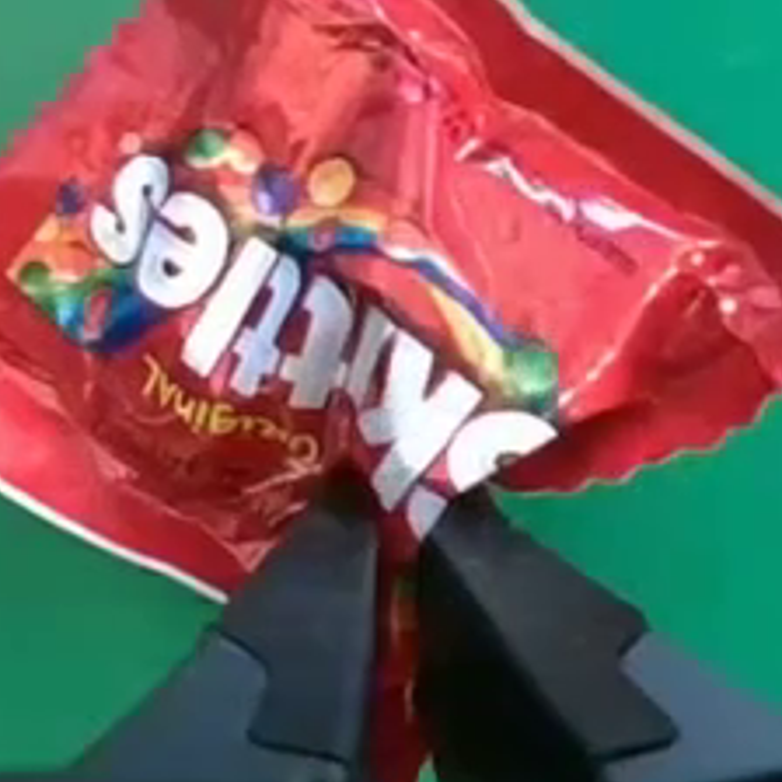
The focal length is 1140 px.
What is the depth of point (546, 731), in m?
0.07
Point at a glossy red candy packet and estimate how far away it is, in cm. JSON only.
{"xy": [343, 239], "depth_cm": 10.8}
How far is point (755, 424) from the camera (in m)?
0.13
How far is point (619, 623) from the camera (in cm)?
7.6
